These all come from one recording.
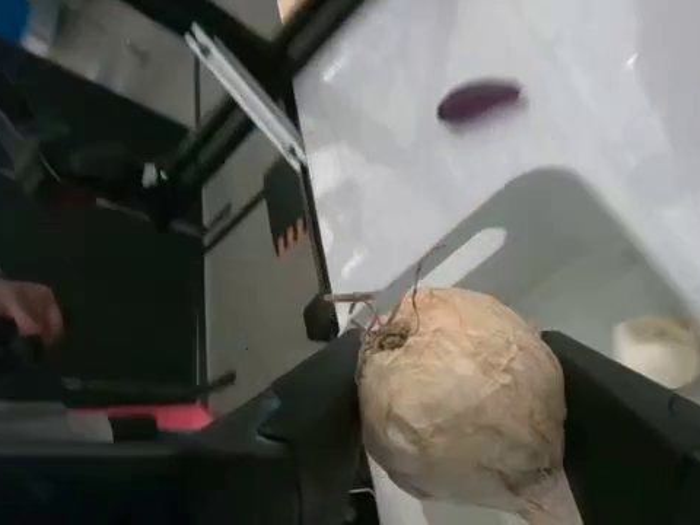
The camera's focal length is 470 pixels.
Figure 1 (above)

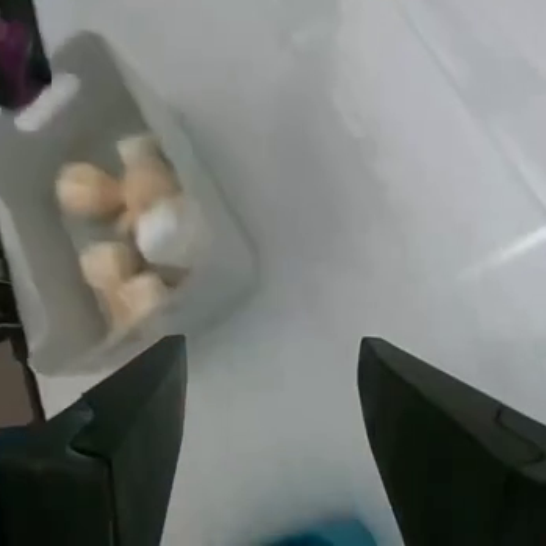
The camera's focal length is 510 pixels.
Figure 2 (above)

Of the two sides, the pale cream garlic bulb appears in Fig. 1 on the right.
